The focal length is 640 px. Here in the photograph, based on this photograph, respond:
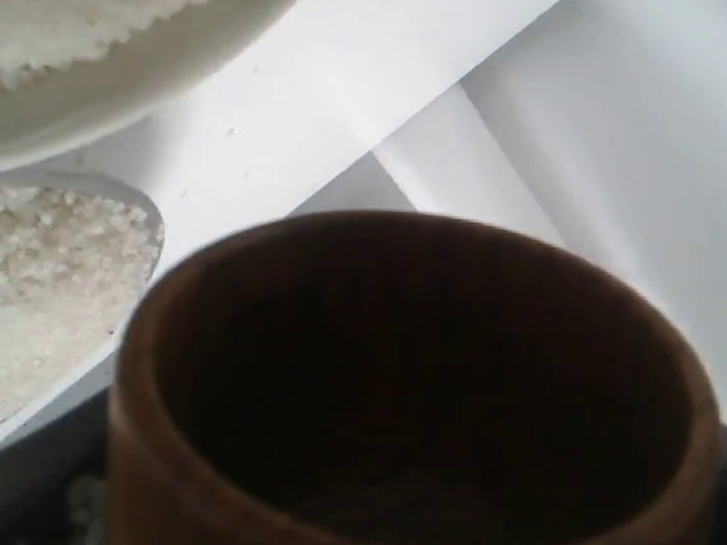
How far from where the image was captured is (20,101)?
118 millimetres

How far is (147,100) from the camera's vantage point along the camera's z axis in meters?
0.134

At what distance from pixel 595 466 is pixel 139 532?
0.070 meters

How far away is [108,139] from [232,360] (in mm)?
166

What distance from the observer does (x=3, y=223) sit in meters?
0.163

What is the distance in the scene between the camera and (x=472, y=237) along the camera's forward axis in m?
0.112

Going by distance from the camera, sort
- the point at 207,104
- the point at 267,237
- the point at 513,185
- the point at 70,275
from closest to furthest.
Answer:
the point at 267,237
the point at 70,275
the point at 207,104
the point at 513,185

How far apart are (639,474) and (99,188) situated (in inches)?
6.25

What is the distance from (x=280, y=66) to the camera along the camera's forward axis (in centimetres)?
28.1

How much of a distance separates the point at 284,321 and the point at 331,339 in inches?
0.41

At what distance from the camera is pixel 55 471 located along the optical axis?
0.075m

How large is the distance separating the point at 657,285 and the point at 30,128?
455 millimetres

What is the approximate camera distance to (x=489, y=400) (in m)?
0.117

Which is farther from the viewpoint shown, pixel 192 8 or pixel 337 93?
pixel 337 93

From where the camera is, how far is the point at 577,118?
0.499 metres

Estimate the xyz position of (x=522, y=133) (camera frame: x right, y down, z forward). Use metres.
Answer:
(0.127, -0.110, 0.503)

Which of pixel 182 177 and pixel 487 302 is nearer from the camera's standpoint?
pixel 487 302

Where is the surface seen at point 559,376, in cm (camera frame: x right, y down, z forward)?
(3.3, 1.8, 10.8)

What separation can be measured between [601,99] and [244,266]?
0.468 metres

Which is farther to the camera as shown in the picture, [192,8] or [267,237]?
[192,8]

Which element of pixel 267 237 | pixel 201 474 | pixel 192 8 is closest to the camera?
pixel 201 474

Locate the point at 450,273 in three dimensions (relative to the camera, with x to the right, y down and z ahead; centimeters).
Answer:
(1.6, 0.0, 11.4)

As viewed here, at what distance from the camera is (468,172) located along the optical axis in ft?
1.599
